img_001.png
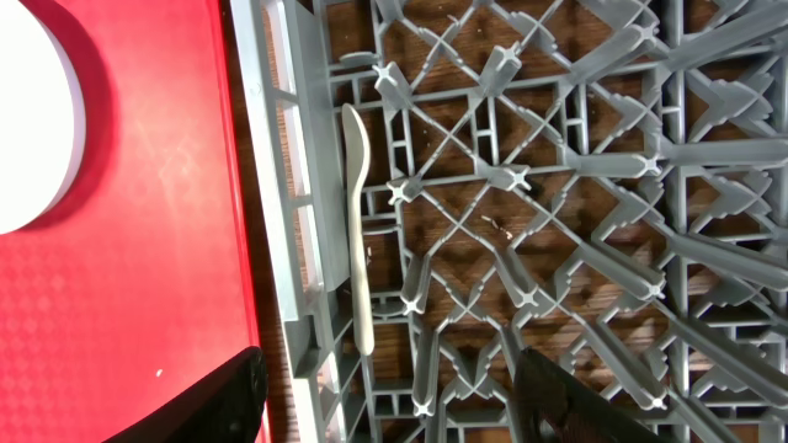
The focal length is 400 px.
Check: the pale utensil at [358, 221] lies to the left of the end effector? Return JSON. {"value": true}
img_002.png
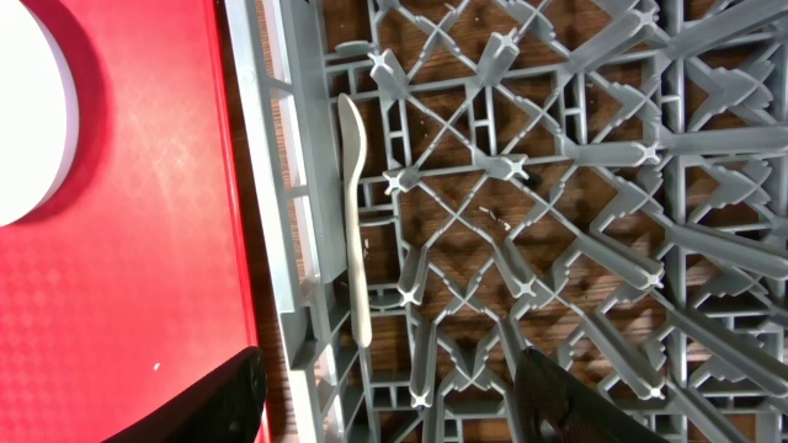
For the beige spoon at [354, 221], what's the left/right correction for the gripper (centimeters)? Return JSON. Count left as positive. {"left_cm": 2.4}
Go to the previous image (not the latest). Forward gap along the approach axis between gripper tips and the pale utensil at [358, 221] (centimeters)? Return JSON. {"value_cm": 16.0}
